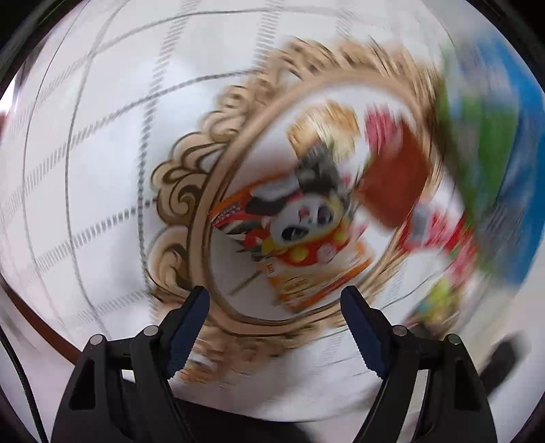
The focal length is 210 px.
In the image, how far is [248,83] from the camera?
0.116 meters

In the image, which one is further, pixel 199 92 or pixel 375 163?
pixel 375 163

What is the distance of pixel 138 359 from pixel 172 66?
0.528 ft

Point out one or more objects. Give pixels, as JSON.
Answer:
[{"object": "panda snack packet", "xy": [296, 238]}]

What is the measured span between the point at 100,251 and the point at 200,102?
13.0cm

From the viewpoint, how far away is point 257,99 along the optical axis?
12.1 centimetres

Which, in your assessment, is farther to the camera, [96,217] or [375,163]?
[375,163]

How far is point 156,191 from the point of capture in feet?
0.396

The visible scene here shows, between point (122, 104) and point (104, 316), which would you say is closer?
point (122, 104)

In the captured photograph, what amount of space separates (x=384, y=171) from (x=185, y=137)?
15.8cm

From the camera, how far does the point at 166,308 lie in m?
0.147

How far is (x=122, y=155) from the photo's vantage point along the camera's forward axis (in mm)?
106

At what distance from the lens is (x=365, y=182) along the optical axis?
0.514ft

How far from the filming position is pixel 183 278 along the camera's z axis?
0.143m

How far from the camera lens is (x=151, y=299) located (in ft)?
0.470

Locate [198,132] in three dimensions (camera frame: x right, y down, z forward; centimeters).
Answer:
(-4.7, -6.3, 11.7)

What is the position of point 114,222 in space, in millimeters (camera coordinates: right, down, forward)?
(-111, -6, 118)

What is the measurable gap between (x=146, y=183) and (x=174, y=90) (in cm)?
6.5
